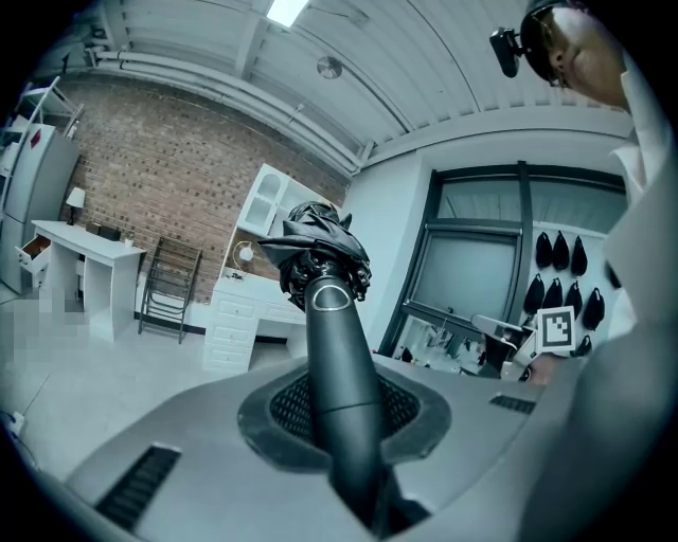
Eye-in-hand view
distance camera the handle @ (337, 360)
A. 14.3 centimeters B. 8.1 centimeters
B
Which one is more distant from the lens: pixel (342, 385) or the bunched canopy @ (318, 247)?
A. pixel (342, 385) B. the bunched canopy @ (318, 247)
B
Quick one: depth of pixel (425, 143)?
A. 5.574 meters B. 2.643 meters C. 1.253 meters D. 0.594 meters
C
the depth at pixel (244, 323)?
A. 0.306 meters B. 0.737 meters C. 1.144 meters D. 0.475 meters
C
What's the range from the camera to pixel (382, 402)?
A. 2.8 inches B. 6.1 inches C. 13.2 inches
A
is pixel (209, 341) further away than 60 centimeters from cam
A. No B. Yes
B
